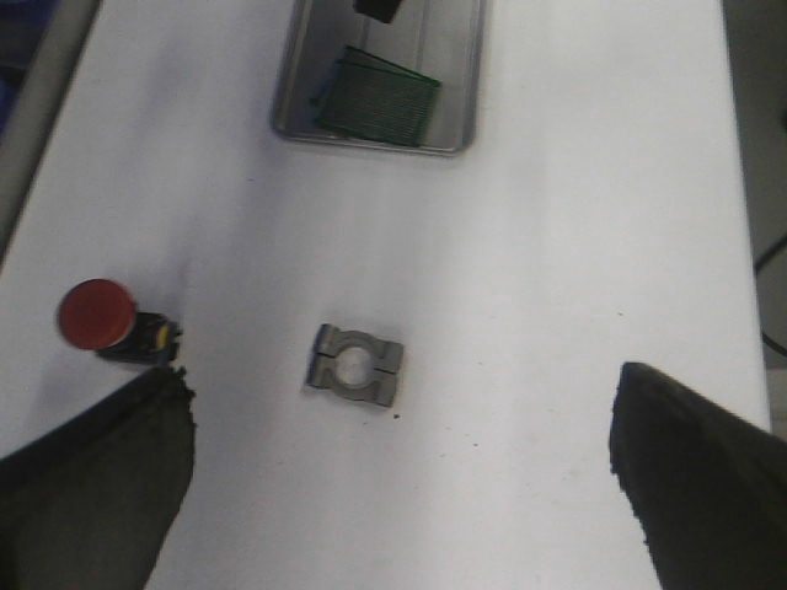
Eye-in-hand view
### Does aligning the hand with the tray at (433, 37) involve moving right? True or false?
true

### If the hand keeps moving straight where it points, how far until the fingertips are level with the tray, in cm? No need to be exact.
Roughly 41 cm ahead of the tips.

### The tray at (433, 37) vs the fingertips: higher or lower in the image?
The tray at (433, 37) is higher in the image.

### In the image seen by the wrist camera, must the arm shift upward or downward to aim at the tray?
Move the hand up.

